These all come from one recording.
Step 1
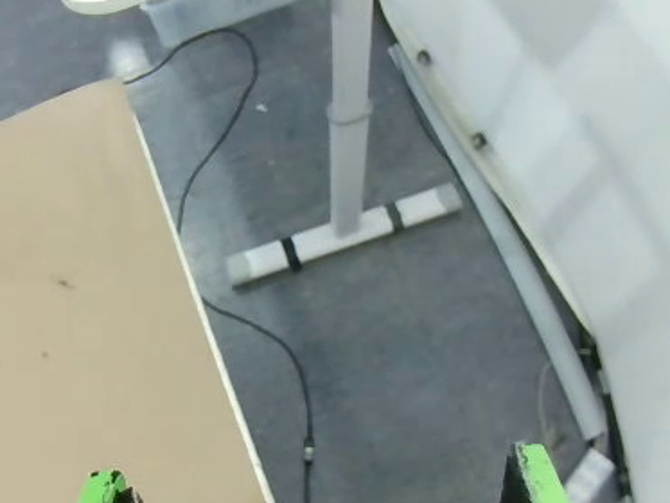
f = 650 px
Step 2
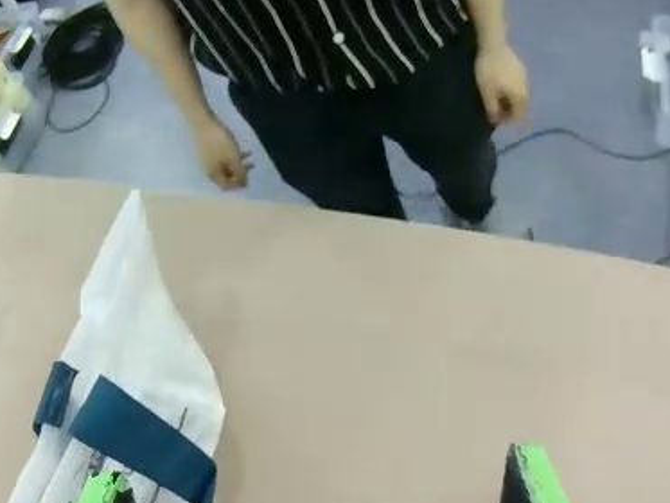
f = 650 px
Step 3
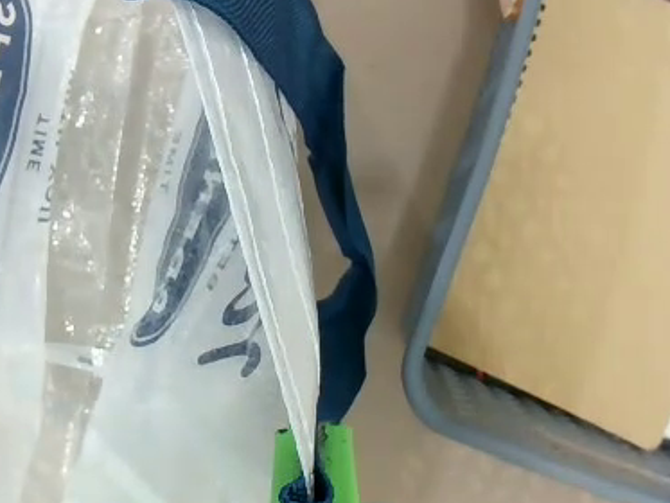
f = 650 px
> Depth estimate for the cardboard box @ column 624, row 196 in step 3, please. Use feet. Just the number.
1.0
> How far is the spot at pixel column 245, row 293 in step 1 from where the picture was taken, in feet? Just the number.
4.3
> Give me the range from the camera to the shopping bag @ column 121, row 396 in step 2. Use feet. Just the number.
1.1
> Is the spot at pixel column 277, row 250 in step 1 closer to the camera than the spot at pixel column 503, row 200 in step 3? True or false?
False
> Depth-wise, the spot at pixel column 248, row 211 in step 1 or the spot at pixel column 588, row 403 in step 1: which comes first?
spot at pixel column 588, row 403 in step 1
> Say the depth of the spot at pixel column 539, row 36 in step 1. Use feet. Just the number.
3.4
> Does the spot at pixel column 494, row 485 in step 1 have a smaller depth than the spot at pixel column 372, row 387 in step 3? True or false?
False
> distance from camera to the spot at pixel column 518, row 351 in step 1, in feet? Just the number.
4.1
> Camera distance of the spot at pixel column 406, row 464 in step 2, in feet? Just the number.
1.7
